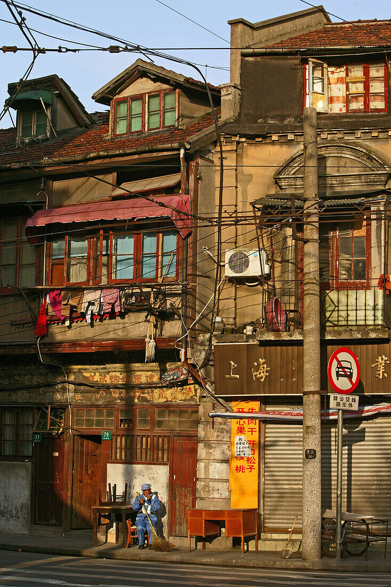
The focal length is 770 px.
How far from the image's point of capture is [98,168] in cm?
2078

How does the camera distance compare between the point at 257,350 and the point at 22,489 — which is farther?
the point at 22,489

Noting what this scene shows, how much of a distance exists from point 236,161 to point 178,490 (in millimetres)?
8197

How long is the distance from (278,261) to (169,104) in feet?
20.0

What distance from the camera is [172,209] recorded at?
18.6 metres

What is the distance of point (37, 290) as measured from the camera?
67.5 feet

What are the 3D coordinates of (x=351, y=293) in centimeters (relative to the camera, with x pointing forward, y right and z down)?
(1716, 345, 1)

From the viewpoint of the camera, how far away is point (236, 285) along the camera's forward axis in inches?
741

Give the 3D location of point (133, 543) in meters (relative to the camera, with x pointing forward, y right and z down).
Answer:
(18.06, -1.46, 5.83)

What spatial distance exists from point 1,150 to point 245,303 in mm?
10017

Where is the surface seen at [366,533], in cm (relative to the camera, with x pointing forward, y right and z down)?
(1532, 338, 476)

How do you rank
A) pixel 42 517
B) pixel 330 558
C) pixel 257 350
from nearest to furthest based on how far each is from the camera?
1. pixel 330 558
2. pixel 257 350
3. pixel 42 517

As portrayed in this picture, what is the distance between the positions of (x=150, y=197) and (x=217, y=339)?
4.04 metres

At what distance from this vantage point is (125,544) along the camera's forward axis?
17.9 meters

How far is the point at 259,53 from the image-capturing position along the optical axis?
1947cm

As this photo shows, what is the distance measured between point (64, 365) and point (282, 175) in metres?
7.74

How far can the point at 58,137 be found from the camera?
79.5 ft

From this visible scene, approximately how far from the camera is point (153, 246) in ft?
64.5

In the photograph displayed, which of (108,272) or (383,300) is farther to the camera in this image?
(108,272)

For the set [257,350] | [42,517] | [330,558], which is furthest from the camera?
[42,517]

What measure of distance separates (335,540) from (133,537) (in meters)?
5.26

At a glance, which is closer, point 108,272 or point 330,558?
point 330,558

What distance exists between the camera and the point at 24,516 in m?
21.0
